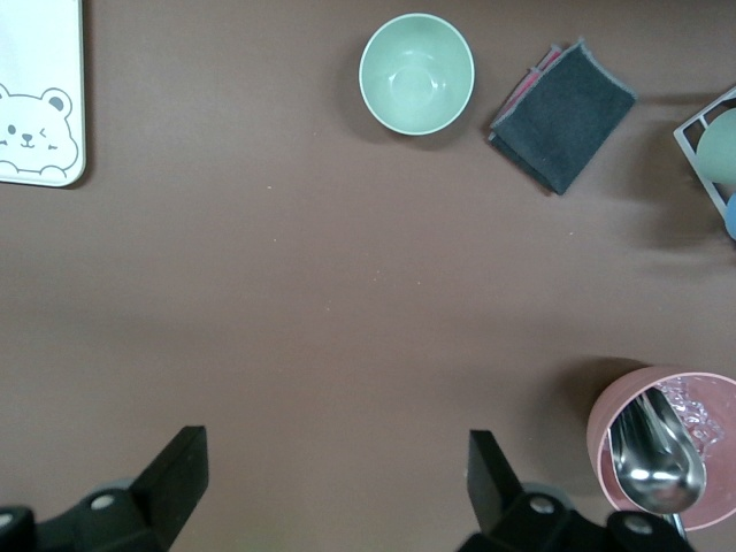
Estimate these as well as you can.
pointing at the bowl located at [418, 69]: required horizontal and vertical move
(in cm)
Slide 6.7cm to the right and 25.2cm up.

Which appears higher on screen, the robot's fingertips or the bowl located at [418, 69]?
The bowl located at [418, 69] is higher in the picture.

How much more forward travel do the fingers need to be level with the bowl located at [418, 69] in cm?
Around 36.2cm to go.

